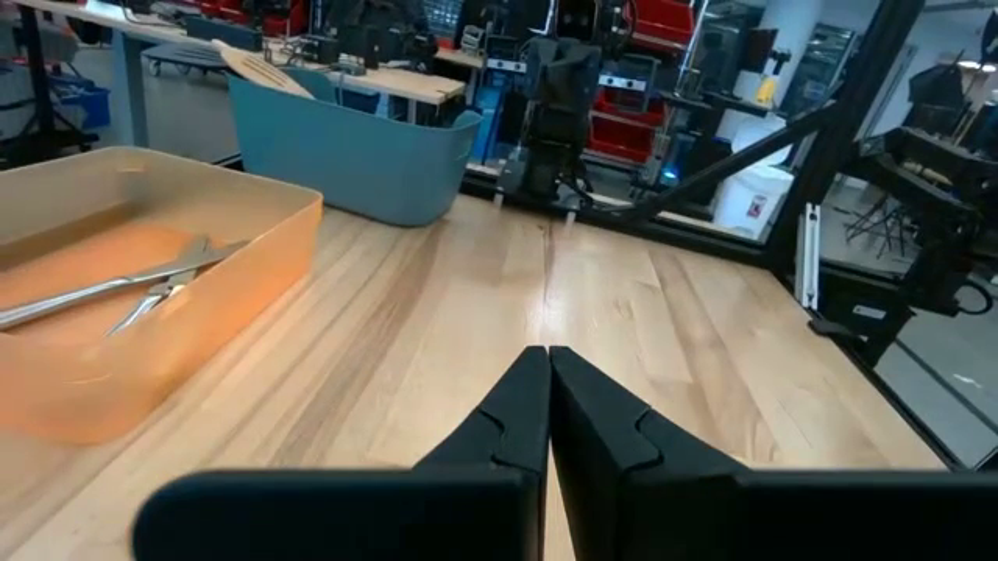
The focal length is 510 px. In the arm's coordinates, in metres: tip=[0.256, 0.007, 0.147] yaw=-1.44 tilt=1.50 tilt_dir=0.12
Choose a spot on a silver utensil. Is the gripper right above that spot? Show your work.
Silver utensil: pixel (25, 312)
Going straight down, the gripper lands: below the image
Offset right in the image ≈ -0.283 m
Offset up in the image ≈ 0.182 m
Image right, in the arm's axes = (cos(yaw), sin(yaw)) = (cos(-1.44), sin(-1.44)) = (0.130, -0.991)
Image up, in the arm's axes = (-sin(yaw), cos(yaw)) = (0.991, 0.130)
Move = offset right × image right + offset up × image up = -0.283 × (0.130, -0.991) + 0.182 × (0.991, 0.130) = (0.144, 0.304) m
Target = tip + move = (0.256, 0.007) + (0.144, 0.304) = (0.400, 0.311) m
Length of the move = √(0.144² + 0.304²) = 0.336 m
Lined up (within 0.02 m)? 0.336 ≥ 0.02, so no
